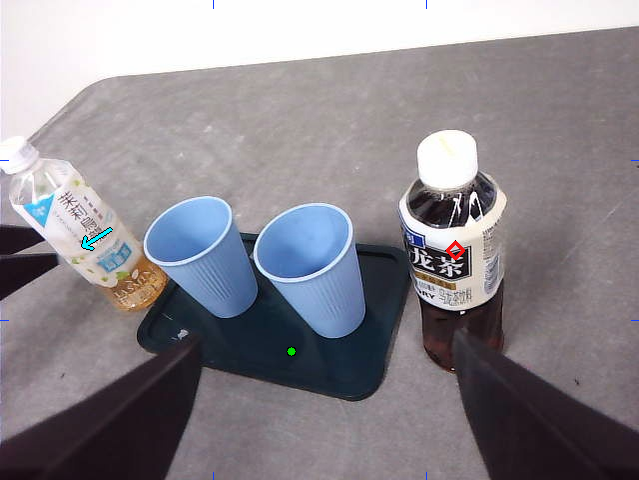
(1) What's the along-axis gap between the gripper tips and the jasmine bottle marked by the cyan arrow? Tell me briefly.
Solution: 289 mm more.
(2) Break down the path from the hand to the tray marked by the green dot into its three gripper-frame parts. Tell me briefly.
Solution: Shift 34 mm left, 173 mm down and 242 mm forward.
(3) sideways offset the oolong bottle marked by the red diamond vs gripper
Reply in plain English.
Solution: 71 mm right to line up with the oolong bottle marked by the red diamond.
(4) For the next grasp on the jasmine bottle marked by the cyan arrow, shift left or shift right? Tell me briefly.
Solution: Looks like left.
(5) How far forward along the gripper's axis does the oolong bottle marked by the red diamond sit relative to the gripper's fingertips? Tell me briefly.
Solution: About 127 mm.
